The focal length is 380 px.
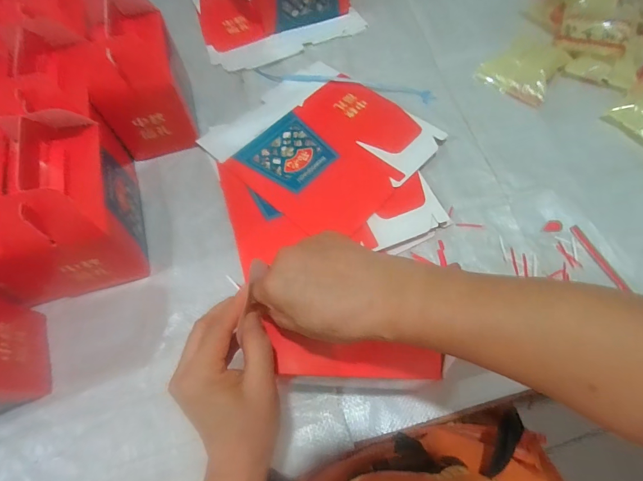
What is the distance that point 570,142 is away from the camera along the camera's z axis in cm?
55.7

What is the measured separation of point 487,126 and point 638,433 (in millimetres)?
481

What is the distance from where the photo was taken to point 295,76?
25.29 inches

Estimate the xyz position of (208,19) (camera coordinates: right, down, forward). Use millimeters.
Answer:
(-209, -407, 717)

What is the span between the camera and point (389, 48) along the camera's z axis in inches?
26.59

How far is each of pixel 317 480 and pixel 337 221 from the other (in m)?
0.300

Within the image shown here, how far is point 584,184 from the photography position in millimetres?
523

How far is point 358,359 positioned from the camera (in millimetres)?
332

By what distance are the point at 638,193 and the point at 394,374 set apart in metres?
0.455

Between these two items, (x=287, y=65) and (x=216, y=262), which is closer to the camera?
(x=216, y=262)

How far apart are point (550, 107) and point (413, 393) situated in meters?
0.481

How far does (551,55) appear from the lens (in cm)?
60.2

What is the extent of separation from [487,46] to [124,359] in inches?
28.40

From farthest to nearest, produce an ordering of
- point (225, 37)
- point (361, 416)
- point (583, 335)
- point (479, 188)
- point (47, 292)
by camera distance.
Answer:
point (225, 37) > point (479, 188) > point (47, 292) > point (361, 416) > point (583, 335)

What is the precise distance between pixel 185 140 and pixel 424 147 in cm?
35.7

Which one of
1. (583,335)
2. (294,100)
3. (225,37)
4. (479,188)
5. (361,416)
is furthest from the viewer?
(225,37)

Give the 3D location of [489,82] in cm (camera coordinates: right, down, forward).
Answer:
(27.0, -25.3, 61.8)

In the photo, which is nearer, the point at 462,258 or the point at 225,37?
the point at 462,258

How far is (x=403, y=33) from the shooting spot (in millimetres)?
683

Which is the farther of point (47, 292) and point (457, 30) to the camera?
point (457, 30)

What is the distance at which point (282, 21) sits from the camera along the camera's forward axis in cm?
67.9

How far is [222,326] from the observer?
28.3 centimetres

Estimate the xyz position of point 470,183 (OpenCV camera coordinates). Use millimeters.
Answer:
(211, -80, 540)
